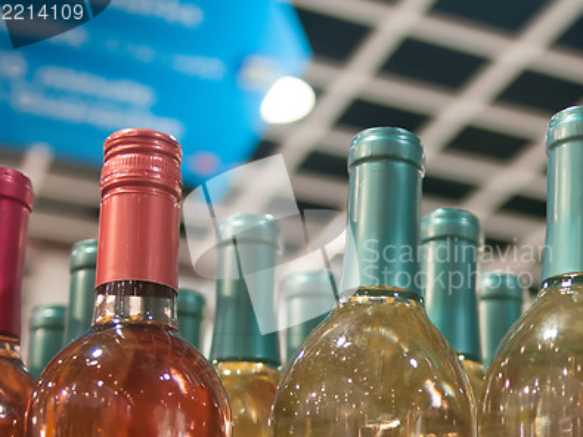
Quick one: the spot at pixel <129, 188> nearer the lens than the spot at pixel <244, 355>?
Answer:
Yes
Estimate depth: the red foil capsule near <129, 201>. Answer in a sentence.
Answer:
It's roughly 23.1 inches from the lens.
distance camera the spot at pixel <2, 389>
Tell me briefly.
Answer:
About 23.8 inches.
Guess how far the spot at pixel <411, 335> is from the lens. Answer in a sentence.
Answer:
That's 24.0 inches.
